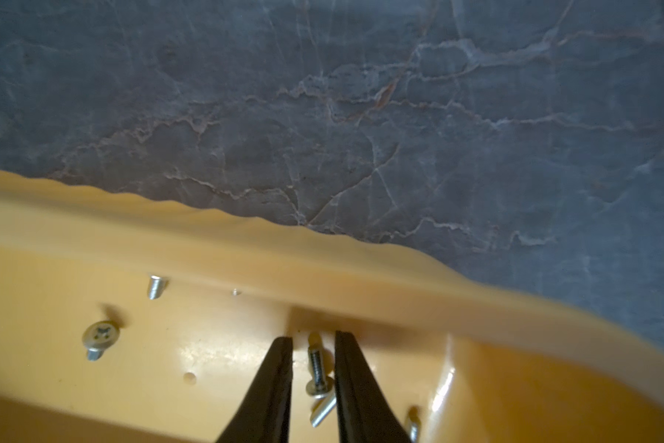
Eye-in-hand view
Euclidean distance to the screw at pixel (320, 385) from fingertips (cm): 1.4
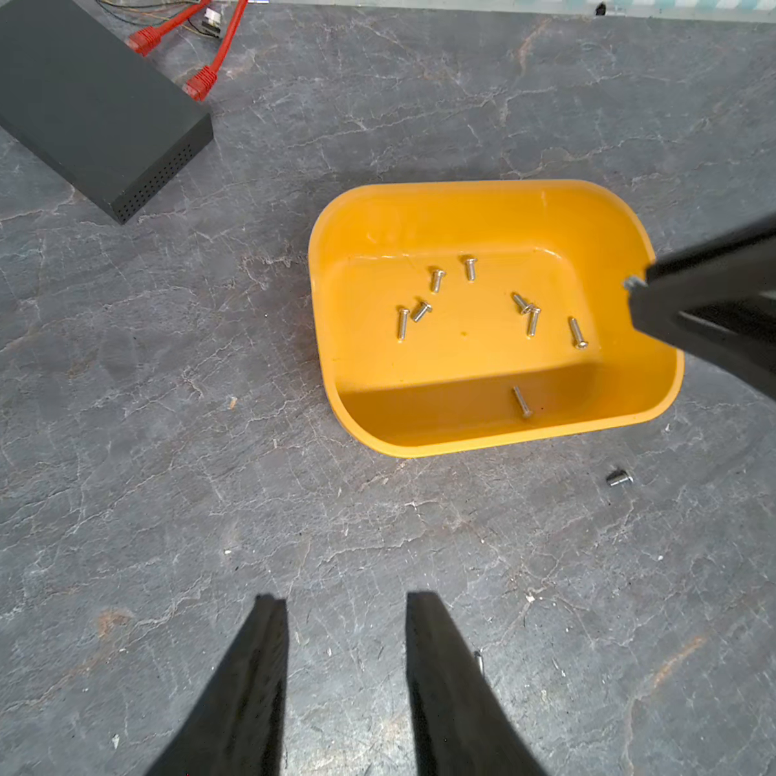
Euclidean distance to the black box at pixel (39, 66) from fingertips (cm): 39.0
